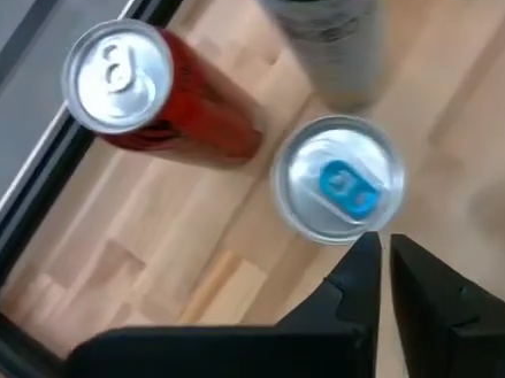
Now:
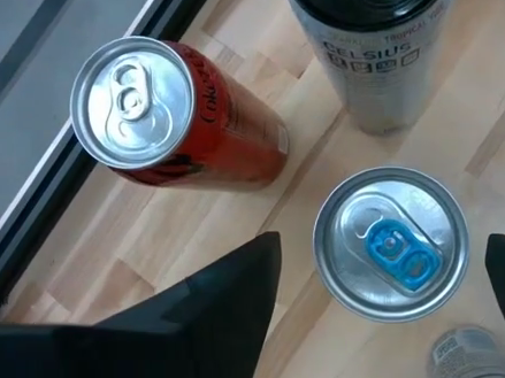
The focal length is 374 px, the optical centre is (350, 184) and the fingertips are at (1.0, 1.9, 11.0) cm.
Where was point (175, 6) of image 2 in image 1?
[157, 1]
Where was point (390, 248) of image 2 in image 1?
[340, 183]
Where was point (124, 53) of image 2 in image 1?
[110, 34]
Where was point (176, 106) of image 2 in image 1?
[156, 78]
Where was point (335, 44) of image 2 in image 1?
[285, 15]
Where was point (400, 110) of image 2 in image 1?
[356, 82]
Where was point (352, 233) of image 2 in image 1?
[308, 173]
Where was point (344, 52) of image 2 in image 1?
[295, 22]
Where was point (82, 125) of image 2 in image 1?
[73, 97]
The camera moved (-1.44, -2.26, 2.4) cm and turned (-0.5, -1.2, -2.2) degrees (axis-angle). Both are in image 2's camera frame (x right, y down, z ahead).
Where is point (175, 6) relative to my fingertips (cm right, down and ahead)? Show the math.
Match in image 1: (157, 1)
Lens distortion: small
Without the rotation = (157, 1) rotated by (0.5, 1.2, 2.2) degrees = (173, -8)
Parallax in y = -8 - 6 = -14 px
Pixels from centre = -8 - 184 = -192 px
Depth = (focal length · move down - pixels from centre · move ahead) / parallax = (374 · (-2.26) - (-192) · 2.4) / (-14) = (-845.24 - (-460.8)) / (-14) = -384.44 / (-14) = 27.5 cm
Right of the camera ≈ -13.0 cm
Down from the camera ≈ -13.2 cm
Offset = (right, down, depth) - fingertips = (-13.0, -13.2, 27.5) - (1.0, 1.9, 11.0) = (-14.0, -15.1, 16.5) cm
Would closing now pinch that exact spot? no
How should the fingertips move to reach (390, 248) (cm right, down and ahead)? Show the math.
Match in image 1: (340, 183)
Lens distortion: small
Without the rotation = (340, 183) rotated by (0.5, 1.2, 2.2) degrees = (348, 180)
Parallax in y = 180 - 248 = -68 px
Pixels from centre = 180 - 184 = -4 px
Depth = (focal length · move down - pixels from centre · move ahead) / parallax = (374 · (-2.26) - (-4) · 2.4) / (-68) = (-845.24 - (-9.6)) / (-68) = -835.64 / (-68) = 12.3 cm
Right of the camera = (x - centre x) · depth / focal length = (390 - 350) · 12.3 / 374 = 1.3 cm
Down from the camera = (y - centre y) · depth / focal length = (248 - 184) · 12.3 / 374 = 2.1 cm
Offset = (right, down, depth) - fingertips = (1.3, 2.1, 12.3) - (1.0, 1.9, 11.0) = (0.3, 0.2, 1.3) cm
Would closing now pinch that exact spot? maybe
